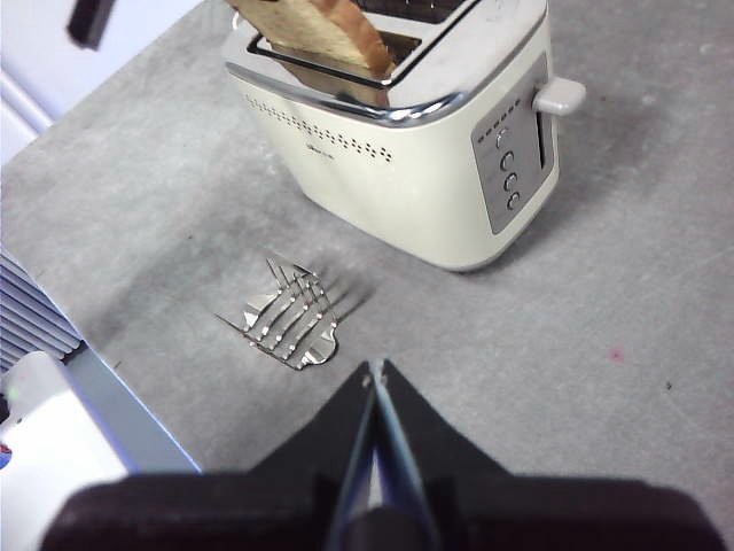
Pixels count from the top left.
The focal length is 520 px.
Along the camera's optical axis, how much farther is the rack at pixel (284, 316) than the surface at (286, 100)? -> 10.3 cm
Between the surface at (280, 460) and the toaster at pixel (390, 161), which is at greater depth? -> The toaster at pixel (390, 161)
Which of the surface at (485, 139) and the surface at (208, 324) is at the greater distance from the camera? -> The surface at (208, 324)
How far into the scene is the surface at (576, 178), counting from the camera? -> 46.0 cm
Give me the depth of the surface at (297, 178). -> 49.9 cm
